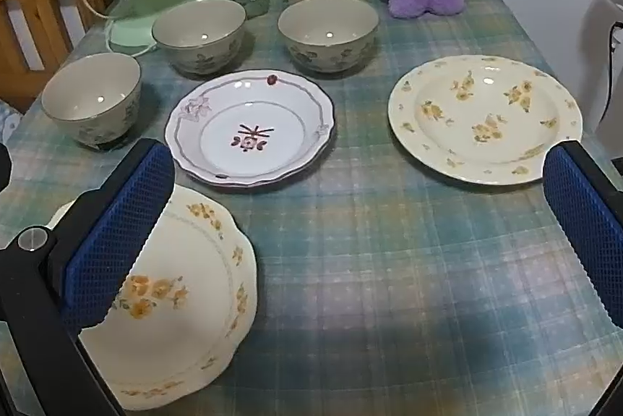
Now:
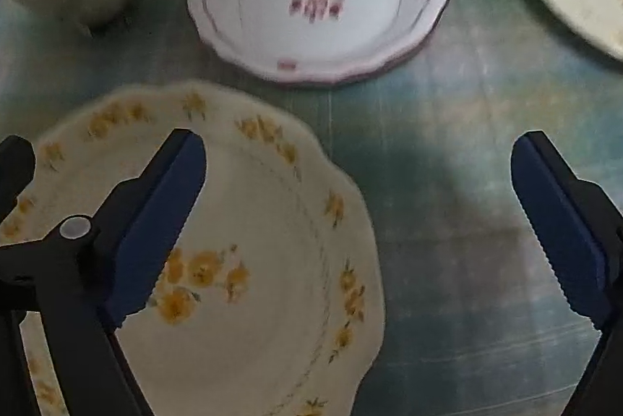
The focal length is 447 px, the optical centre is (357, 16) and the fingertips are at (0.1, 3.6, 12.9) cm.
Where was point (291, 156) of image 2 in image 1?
[218, 226]
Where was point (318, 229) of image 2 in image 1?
[229, 266]
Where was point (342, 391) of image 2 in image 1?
[226, 352]
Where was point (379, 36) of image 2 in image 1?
[285, 162]
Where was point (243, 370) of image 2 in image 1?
[175, 345]
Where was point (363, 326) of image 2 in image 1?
[243, 317]
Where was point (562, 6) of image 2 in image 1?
[407, 144]
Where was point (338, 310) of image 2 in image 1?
[234, 309]
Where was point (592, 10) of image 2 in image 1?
[441, 145]
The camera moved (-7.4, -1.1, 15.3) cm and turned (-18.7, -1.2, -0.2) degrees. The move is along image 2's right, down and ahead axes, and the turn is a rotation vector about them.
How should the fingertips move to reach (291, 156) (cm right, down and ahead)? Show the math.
Same point in image 1: (218, 226)
Lens distortion: too large to triangulate
Depth by eye ~ 20.9 cm
Right of the camera ~ -3.2 cm
Down from the camera ~ 6.8 cm
From the fingertips = (right, down, depth) - fingertips = (-3.2, 6.8, 20.9) - (0.1, 3.6, 12.9) = (-3.3, 3.2, 8.0) cm
Would closing now pinch that exact spot? no
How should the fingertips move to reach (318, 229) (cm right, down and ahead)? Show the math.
Same point in image 1: (229, 266)
Lens distortion: too large to triangulate
Depth by eye ~ 19.2 cm
Right of the camera ~ -1.9 cm
Down from the camera ~ 10.0 cm
From the fingertips = (right, down, depth) - fingertips = (-1.9, 10.0, 19.2) - (0.1, 3.6, 12.9) = (-2.0, 6.4, 6.3) cm
Would closing now pinch that exact spot? no
